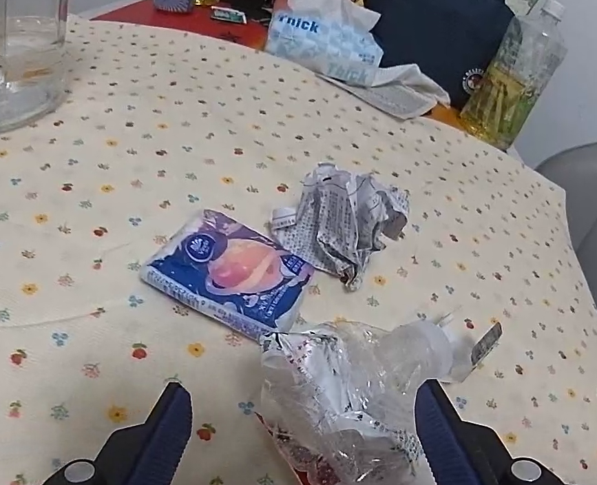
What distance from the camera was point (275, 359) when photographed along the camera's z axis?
0.137m

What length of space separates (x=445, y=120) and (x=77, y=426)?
1.823 feet

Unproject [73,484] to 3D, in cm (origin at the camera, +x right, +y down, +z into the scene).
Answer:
(-4.4, 4.5, 6.3)

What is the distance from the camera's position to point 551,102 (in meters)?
0.868

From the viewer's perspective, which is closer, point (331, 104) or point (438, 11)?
point (331, 104)

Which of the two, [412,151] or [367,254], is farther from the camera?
[412,151]

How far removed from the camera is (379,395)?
0.469ft

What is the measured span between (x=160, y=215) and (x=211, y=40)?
0.313m

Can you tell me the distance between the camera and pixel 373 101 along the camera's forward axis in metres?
0.470

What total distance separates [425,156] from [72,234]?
339 millimetres

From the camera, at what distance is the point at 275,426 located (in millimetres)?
155

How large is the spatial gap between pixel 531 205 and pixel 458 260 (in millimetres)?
210

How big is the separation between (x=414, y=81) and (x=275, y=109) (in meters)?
0.277

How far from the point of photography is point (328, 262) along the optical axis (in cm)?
23.7

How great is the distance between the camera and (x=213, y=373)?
0.178 m

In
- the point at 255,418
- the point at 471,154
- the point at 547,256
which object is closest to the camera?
the point at 255,418

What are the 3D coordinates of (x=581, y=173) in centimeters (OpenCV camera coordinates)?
(43.0, -11.5, 53.9)

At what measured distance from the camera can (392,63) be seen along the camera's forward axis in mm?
565

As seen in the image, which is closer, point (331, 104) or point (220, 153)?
point (220, 153)

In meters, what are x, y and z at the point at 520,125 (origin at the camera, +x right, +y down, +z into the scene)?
(0.307, -0.170, 0.520)

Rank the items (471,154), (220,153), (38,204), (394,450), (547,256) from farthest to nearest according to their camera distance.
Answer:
(471,154) > (547,256) > (220,153) > (38,204) > (394,450)

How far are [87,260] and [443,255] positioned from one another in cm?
23.6

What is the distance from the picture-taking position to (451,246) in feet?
1.018
